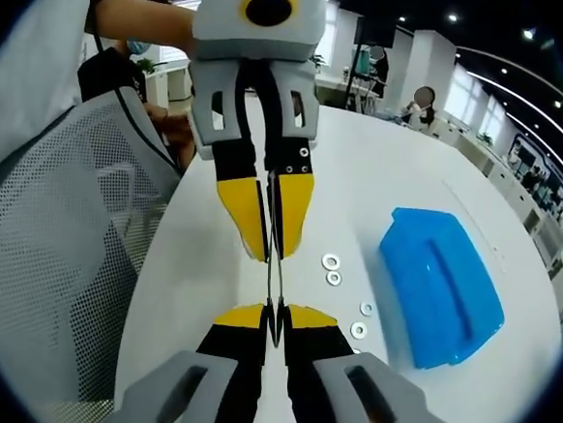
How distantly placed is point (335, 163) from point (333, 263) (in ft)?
0.712

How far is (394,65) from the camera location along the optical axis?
3048 millimetres

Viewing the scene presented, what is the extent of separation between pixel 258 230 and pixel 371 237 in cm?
17.6

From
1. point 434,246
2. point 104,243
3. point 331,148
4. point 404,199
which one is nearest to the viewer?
point 104,243

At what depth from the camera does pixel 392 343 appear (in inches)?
5.34

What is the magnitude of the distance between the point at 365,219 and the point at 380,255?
0.058m

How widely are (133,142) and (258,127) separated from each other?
11.68 inches

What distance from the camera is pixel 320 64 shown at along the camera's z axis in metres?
2.645

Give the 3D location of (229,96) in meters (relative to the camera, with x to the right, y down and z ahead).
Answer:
(-0.029, -0.065, 0.100)

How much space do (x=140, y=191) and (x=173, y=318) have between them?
0.169 m

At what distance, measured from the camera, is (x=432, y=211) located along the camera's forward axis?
0.200 m

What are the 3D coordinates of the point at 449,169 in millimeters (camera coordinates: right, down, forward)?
(545, -136, 488)

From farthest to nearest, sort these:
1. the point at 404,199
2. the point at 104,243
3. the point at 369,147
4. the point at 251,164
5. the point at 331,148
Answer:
the point at 369,147, the point at 331,148, the point at 404,199, the point at 104,243, the point at 251,164

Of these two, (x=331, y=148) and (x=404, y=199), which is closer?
(x=404, y=199)

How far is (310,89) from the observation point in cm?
11.3

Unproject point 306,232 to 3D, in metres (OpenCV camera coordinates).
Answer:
(0.027, 0.023, 0.223)

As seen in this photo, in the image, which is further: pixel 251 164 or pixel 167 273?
pixel 167 273

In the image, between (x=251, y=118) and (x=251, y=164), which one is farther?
(x=251, y=118)

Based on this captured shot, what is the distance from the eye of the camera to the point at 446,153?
64.0 cm

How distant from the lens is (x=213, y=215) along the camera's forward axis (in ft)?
0.731

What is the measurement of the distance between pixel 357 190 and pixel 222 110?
9.86 inches

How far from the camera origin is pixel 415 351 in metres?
0.123

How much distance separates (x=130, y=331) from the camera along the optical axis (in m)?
0.111
